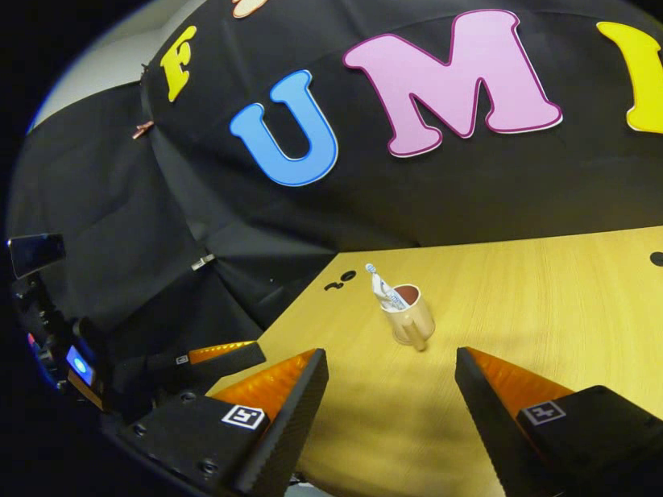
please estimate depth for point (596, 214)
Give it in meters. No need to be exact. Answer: ~0.34 meters
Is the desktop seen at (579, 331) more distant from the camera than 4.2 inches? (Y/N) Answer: Y
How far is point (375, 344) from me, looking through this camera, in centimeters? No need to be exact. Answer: ~51 centimeters
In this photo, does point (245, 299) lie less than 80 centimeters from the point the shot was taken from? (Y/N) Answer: N
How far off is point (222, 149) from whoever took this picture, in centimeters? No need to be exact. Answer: ~71 centimeters
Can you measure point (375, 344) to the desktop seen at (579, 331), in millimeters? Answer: ~406 millimeters
